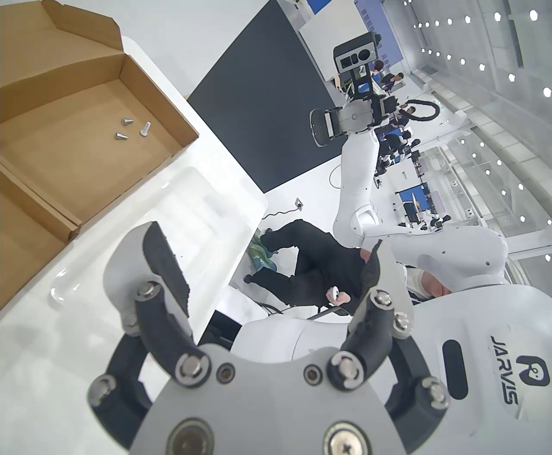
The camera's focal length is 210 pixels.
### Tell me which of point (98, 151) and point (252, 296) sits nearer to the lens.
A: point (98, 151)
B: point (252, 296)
A: point (98, 151)

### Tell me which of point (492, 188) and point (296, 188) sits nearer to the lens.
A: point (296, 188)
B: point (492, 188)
A: point (296, 188)

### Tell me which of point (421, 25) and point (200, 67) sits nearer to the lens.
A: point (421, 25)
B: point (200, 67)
B: point (200, 67)

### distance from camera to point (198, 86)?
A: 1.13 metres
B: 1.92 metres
A: 1.13 metres

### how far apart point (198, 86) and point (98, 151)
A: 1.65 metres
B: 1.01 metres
B: 1.01 metres

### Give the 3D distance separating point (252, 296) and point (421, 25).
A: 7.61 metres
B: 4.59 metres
A: 7.61 metres

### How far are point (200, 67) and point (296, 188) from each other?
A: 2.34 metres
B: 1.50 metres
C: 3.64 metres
B: 1.50 metres

